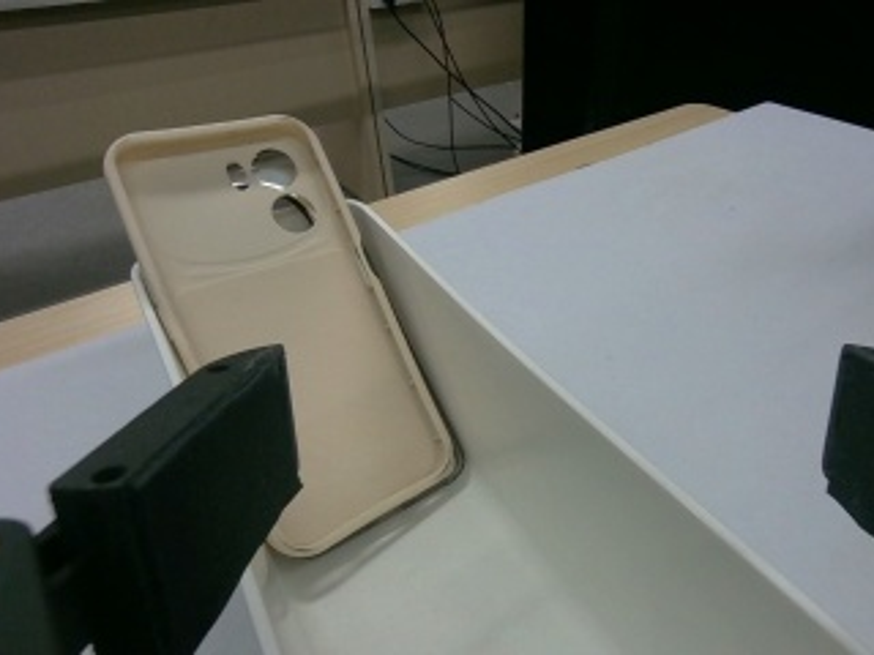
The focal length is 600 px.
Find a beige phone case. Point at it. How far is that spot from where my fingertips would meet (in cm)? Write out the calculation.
Where the fingertips would meet: at (563, 367), depth ≈ 11.4 cm
Beige phone case: at (230, 200), depth ≈ 24.5 cm
Ahead = object depth - fingertip depth = 24.5 - 11.4 = 13.1 cm
Right of the fingertips ≈ -12.7 cm
Down from the fingertips ≈ -6.1 cm
Distance = √(ahead² + right² + down²) = √(13.1² + (-12.7)² + (-6.1)²) = 19.2 cm
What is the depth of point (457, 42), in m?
1.699
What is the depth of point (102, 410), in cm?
30.5
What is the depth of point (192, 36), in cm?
135.3
